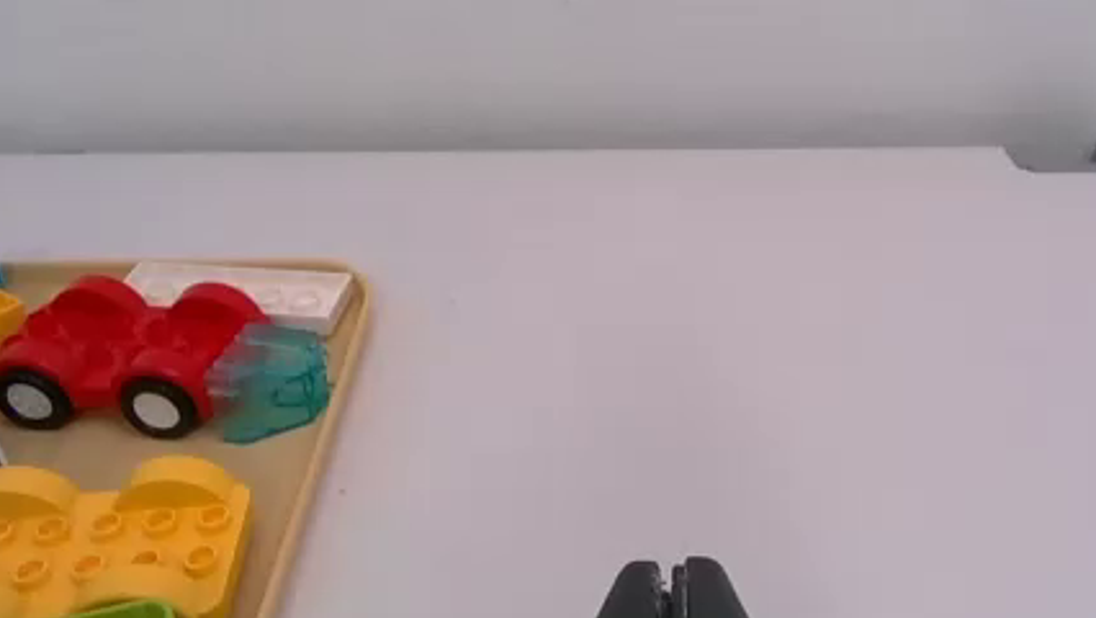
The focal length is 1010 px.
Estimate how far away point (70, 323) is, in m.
0.389
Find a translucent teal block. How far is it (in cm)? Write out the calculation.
Pixel: (271, 382)
Edge pixels: (215, 386), (327, 372)
Size in the image = √((327 − 215)² + (386 − 372)²) = 113 px
Physical size ≈ 3.9 cm
Distance = focal length × physical size ÷ size in the image = 1010 × 3.9 ÷ 113 = 34.9 cm
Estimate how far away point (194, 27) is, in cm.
54.2
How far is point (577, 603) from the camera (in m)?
0.312
